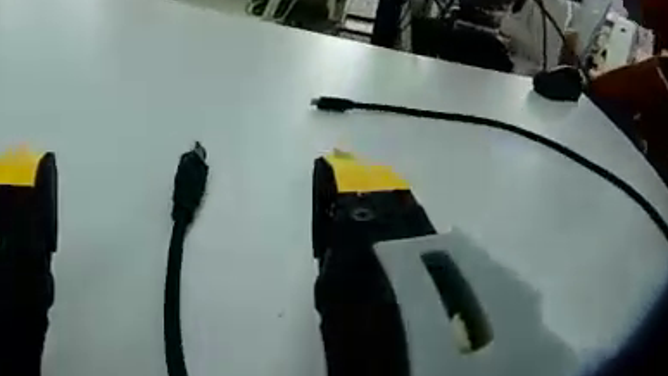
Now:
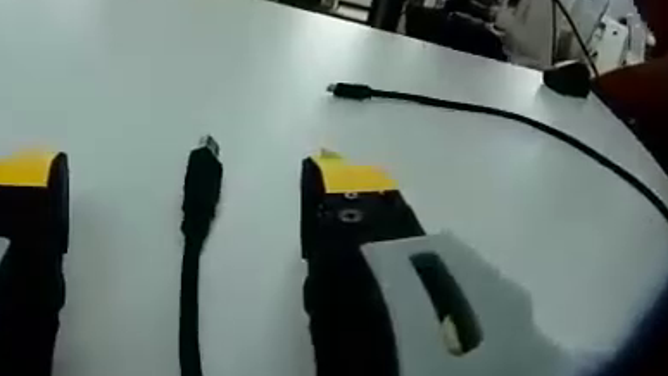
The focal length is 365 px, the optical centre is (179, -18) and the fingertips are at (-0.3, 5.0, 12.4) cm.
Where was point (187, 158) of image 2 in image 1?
[178, 163]
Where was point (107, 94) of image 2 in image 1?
[114, 109]
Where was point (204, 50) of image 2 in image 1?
[203, 70]
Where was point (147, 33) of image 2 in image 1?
[151, 55]
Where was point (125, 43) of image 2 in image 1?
[130, 65]
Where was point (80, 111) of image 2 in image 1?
[89, 123]
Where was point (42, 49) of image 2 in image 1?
[55, 71]
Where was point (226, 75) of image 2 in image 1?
[222, 91]
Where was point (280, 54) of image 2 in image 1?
[274, 71]
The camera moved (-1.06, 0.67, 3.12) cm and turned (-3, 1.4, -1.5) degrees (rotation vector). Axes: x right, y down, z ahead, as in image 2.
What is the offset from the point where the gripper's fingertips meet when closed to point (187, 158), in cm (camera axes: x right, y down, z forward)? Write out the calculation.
Same point in image 1: (178, 163)
Lens distortion: too large to triangulate
Depth: about 16.1 cm
Right of the camera: about 0.4 cm
Down from the camera: about 8.5 cm
Offset = (right, down, depth) - fingertips = (0.4, 8.5, 16.1) - (-0.3, 5.0, 12.4) = (0.7, 3.5, 3.7) cm
Is that point where the fingertips would close? no
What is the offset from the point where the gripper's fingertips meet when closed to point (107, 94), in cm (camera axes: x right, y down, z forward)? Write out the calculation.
Same point in image 1: (114, 109)
Lens distortion: small
Corrected for the turn = (114, 109) rotated by (3, -1.4, 1.5) degrees = (103, 87)
Shift in y = 87 - 94 = -7 px, too small to triangulate
Depth: about 21.3 cm
Right of the camera: about -4.4 cm
Down from the camera: about 6.8 cm
Offset = (right, down, depth) - fingertips = (-4.4, 6.8, 21.3) - (-0.3, 5.0, 12.4) = (-4.1, 1.8, 8.9) cm
Is that point where the fingertips would close? no
